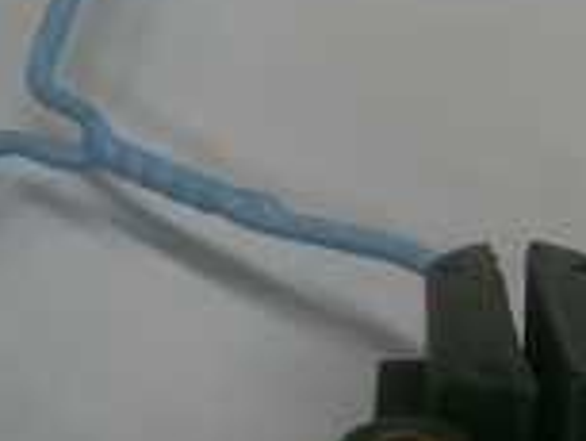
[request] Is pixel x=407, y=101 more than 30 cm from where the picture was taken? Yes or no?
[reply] no
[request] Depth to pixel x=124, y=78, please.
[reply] It's 16.7 cm away.
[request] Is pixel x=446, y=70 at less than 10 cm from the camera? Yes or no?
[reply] no
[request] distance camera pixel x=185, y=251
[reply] 15.0 cm from the camera.
